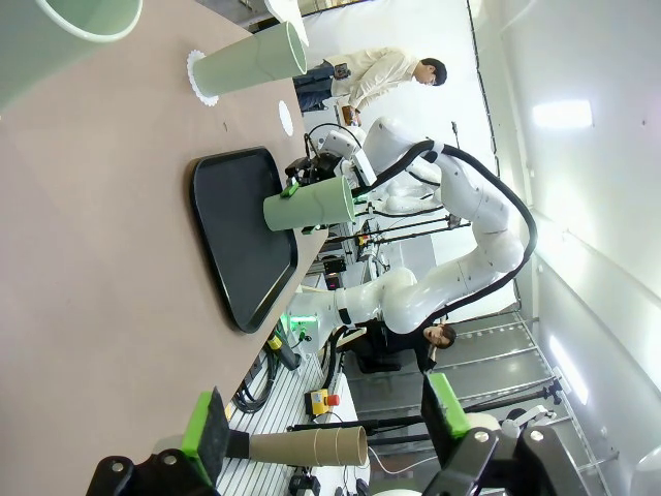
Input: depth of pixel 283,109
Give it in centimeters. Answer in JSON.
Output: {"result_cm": 91.6}
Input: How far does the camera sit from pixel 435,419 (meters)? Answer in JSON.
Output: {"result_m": 0.107}
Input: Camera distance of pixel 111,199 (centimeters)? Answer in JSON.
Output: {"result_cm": 31.6}
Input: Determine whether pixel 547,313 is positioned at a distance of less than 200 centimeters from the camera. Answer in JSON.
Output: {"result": false}
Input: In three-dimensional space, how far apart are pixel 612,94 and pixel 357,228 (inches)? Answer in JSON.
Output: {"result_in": 84.2}
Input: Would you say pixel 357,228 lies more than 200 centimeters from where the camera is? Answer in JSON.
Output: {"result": true}
